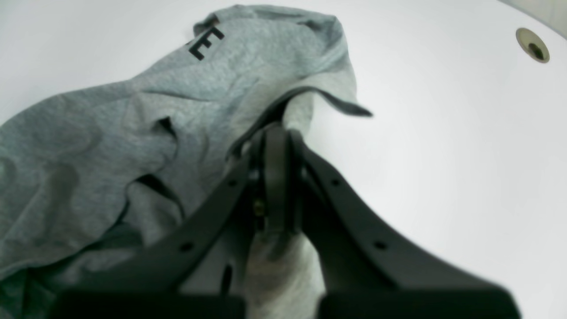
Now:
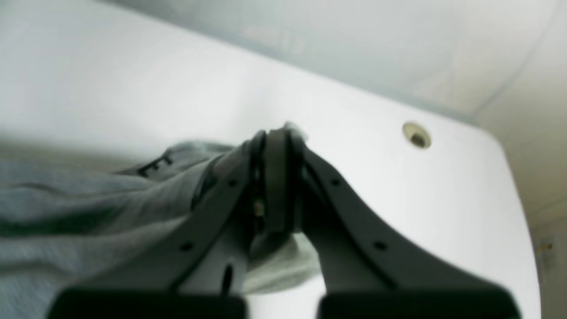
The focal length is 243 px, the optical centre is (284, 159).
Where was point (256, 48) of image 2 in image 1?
out of view
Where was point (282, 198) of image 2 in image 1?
on the gripper
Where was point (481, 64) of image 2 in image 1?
out of view
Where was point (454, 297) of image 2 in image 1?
on the gripper
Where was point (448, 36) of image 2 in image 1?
out of view
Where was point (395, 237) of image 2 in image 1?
on the gripper
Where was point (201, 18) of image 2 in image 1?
out of view
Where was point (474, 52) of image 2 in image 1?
out of view
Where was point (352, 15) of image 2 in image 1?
out of view
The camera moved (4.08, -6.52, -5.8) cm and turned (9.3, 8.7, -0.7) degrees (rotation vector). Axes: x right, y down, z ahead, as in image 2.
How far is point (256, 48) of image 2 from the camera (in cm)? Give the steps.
In image 1: out of view, so can't triangulate
Depth by eye ≈ 54.6 cm
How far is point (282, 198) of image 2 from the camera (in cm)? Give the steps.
In image 1: it moves with the camera, so can't triangulate
Depth by eye ≈ 9.7 cm
